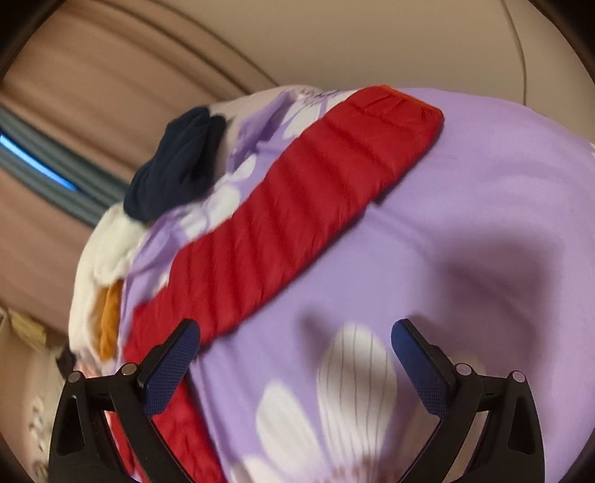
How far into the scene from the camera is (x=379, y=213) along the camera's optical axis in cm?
15.4

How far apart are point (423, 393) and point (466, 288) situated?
0.215 ft

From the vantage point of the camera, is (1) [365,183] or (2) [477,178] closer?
(2) [477,178]

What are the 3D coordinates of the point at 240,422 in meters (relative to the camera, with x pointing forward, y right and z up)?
(0.151, -0.047, -0.142)

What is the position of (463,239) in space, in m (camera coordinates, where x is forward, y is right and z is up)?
(0.112, 0.101, 0.008)

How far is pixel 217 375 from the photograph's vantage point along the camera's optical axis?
0.620ft

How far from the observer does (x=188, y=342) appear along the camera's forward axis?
0.308 feet

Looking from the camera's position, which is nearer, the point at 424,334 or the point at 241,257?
the point at 424,334

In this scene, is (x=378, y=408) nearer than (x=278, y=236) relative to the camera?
Yes

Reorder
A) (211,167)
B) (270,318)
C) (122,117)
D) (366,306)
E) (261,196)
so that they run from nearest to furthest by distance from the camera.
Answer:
(366,306), (270,318), (261,196), (211,167), (122,117)

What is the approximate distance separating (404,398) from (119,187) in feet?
4.38

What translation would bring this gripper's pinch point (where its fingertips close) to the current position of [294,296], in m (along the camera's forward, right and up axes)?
(0.046, -0.002, 0.003)

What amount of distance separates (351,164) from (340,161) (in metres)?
0.01

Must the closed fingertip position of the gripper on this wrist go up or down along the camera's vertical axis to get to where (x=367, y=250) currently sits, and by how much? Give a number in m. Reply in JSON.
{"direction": "up", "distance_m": 0.038}

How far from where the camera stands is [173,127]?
1.133 ft

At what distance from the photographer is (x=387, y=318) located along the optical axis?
0.411 feet

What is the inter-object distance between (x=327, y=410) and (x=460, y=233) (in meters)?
0.14

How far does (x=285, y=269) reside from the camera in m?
0.18

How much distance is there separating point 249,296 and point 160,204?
1.045ft

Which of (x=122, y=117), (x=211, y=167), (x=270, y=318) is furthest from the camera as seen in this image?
(x=122, y=117)

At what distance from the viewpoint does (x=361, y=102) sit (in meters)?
0.21

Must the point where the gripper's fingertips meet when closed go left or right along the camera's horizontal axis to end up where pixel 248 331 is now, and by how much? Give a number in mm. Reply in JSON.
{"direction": "left", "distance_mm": 43}

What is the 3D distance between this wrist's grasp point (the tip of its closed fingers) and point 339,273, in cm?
4.6

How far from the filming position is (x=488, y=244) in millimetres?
99

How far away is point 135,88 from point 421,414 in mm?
1466

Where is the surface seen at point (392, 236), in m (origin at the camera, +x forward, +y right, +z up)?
(0.143, 0.064, 0.011)

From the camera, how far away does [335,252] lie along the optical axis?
0.547ft
